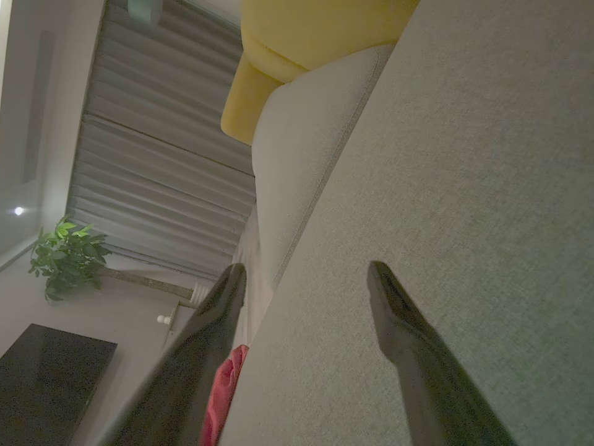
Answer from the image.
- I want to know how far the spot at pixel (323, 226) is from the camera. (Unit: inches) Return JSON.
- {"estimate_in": 14.4}
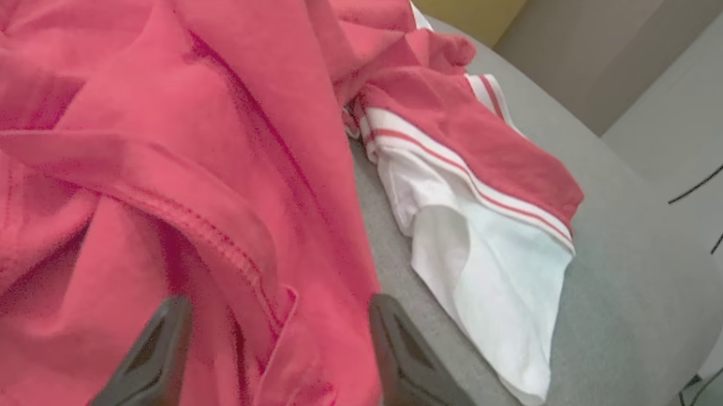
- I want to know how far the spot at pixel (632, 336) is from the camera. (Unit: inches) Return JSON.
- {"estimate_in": 11.8}
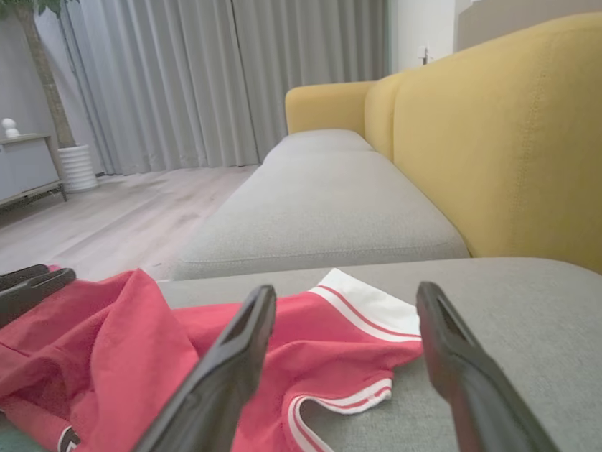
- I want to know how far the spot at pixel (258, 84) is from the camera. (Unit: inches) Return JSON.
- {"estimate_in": 147.5}
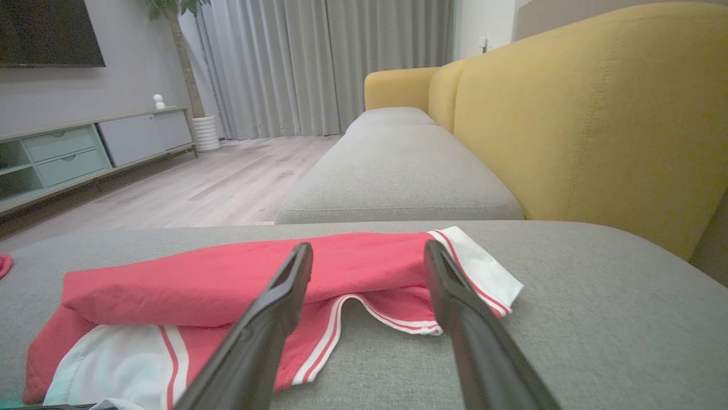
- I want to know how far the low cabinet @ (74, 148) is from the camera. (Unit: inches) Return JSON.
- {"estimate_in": 69.1}
